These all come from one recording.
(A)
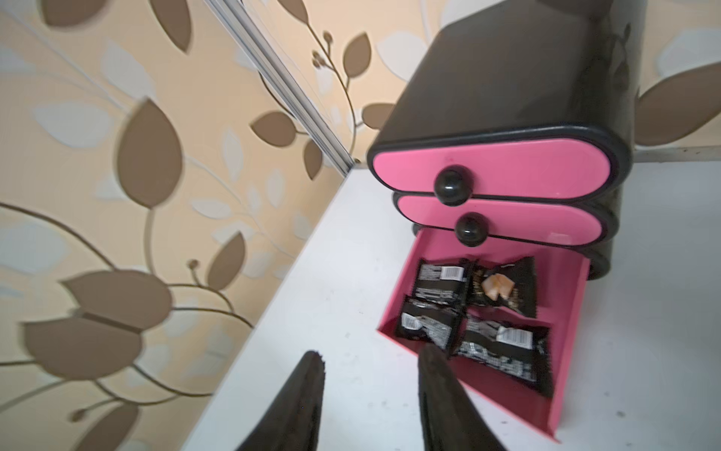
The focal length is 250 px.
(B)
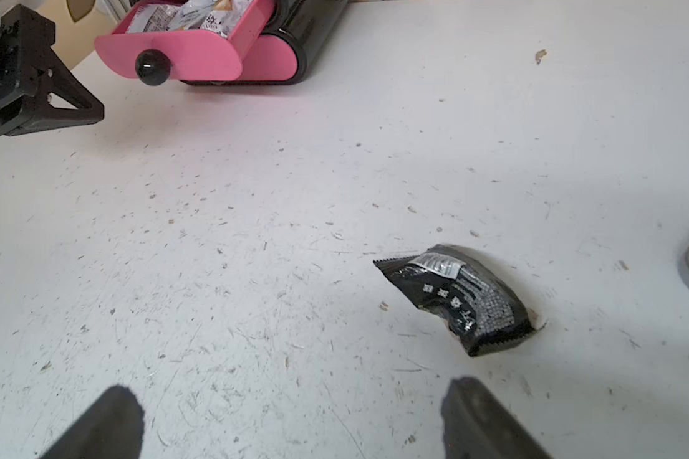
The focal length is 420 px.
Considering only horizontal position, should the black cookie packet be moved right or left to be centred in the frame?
left
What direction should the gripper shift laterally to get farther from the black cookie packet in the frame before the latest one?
left
